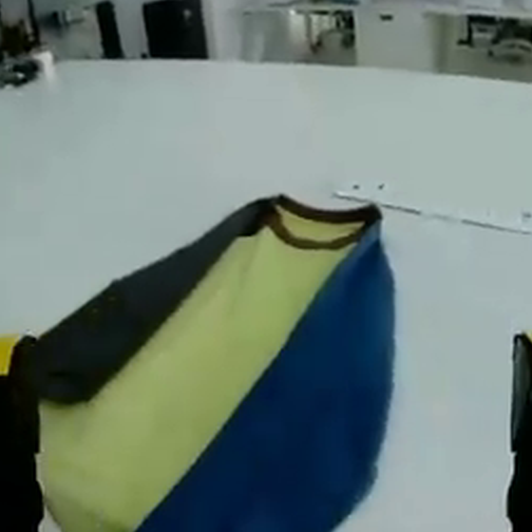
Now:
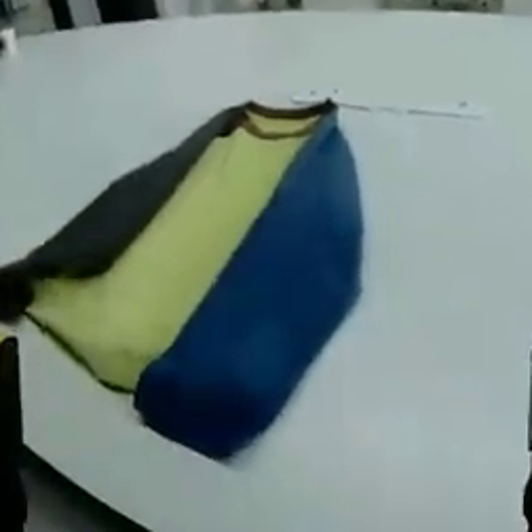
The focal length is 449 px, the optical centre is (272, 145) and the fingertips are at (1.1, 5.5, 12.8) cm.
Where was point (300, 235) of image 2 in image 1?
[317, 390]
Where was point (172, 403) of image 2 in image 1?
out of view
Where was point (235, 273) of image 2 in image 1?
[235, 432]
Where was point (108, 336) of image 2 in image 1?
[80, 489]
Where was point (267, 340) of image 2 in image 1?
out of view
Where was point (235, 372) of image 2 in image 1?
out of view
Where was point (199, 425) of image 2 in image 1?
out of view
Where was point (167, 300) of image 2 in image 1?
[152, 454]
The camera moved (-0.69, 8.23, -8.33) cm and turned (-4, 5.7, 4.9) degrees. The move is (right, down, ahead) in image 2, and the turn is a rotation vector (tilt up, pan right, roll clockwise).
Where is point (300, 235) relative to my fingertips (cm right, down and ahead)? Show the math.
Same point in image 1: (317, 390)
Lens distortion: too large to triangulate
Depth by eye ≈ 38.4 cm
Right of the camera = (x − centre x) × depth / focal length = (300 − 272) × 38.4 / 449 = 2.4 cm
Down from the camera = (y − centre y) × depth / focal length = (235 − 145) × 38.4 / 449 = 7.7 cm
Offset = (right, down, depth) − fingertips = (2.4, 7.7, 38.4) − (1.1, 5.5, 12.8) = (1.3, 2.2, 25.6) cm
Between the fingers? no
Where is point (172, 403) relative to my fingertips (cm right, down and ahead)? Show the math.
Same point in image 1: out of view, so can't triangulate
Depth by eye ≈ 24.4 cm
Right of the camera ≈ -6.3 cm
Down from the camera ≈ 16.3 cm
Offset = (right, down, depth) − fingertips = (-6.3, 16.3, 24.4) − (1.1, 5.5, 12.8) = (-7.4, 10.8, 11.6) cm
Between the fingers? no
